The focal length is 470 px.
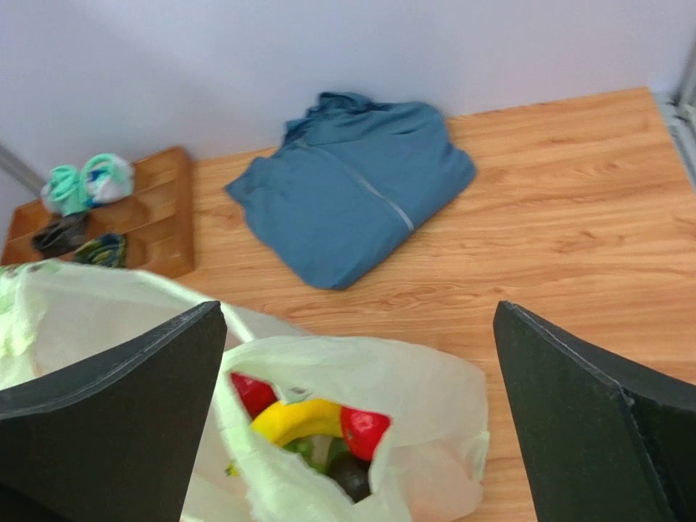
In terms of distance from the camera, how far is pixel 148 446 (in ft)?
0.32

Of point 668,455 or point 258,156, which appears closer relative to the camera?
point 668,455

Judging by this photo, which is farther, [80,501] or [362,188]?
[362,188]

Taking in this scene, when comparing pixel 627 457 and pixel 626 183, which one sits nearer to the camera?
pixel 627 457

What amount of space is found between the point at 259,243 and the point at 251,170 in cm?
13.5

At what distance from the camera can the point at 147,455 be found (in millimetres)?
97

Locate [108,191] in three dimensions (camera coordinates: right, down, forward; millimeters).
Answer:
(-403, -118, 792)

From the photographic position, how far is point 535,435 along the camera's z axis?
0.11 meters

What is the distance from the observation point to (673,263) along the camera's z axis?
54.8cm

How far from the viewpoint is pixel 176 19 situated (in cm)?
66.4

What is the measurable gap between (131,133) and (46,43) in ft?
0.60

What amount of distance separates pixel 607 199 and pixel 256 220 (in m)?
0.50

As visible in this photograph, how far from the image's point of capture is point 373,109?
2.460 feet

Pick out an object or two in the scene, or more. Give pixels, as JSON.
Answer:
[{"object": "banana", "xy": [310, 420]}, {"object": "dark avocado", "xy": [347, 475]}]

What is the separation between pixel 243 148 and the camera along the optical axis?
86.6 centimetres

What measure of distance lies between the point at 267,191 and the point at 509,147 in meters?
0.38

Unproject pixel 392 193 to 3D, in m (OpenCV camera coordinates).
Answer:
(0.064, -0.095, 0.663)

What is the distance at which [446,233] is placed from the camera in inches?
25.93
